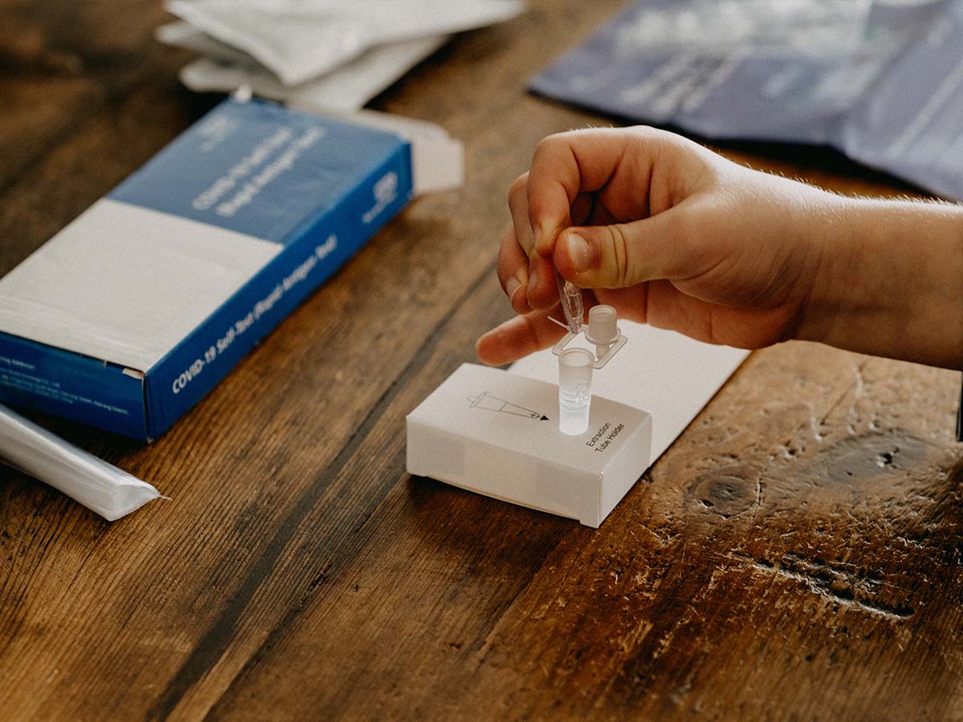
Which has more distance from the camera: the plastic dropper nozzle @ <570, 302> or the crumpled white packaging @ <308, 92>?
The more distant is the crumpled white packaging.
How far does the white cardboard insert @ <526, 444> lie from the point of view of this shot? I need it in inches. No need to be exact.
Approximately 20 in.
